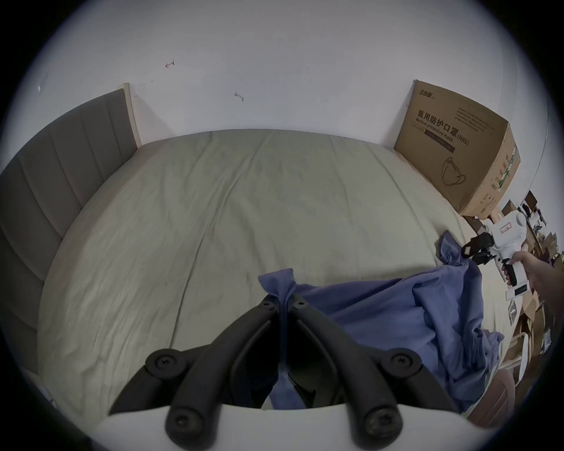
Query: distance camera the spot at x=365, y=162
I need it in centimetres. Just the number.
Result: 56.0
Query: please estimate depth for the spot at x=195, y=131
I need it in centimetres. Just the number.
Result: 68.6
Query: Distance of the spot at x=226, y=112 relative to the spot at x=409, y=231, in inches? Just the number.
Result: 33.7
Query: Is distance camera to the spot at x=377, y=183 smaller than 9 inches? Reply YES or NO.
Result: NO.
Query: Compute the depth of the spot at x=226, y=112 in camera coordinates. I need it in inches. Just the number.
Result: 25.4
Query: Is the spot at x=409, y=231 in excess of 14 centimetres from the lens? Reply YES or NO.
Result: YES.
